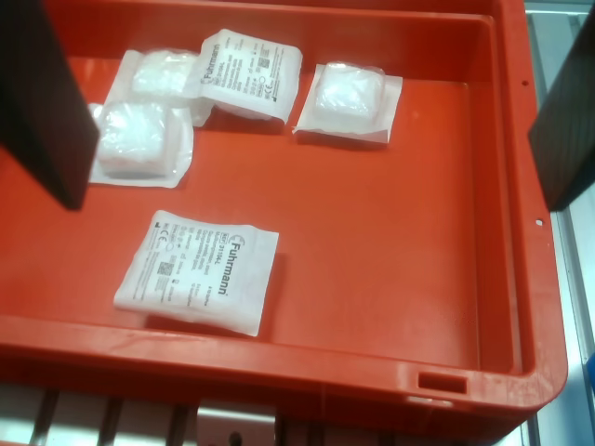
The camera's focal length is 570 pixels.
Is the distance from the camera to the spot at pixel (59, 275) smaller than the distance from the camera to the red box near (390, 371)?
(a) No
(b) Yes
(a) No
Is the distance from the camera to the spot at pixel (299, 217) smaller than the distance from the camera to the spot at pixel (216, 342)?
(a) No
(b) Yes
(a) No
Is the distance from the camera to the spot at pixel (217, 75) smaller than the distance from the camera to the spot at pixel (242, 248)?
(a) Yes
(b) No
(b) No
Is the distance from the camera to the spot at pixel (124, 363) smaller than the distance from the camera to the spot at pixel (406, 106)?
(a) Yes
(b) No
(a) Yes
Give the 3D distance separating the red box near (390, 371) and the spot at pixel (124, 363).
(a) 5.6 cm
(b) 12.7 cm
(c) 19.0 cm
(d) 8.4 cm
(b) 12.7 cm
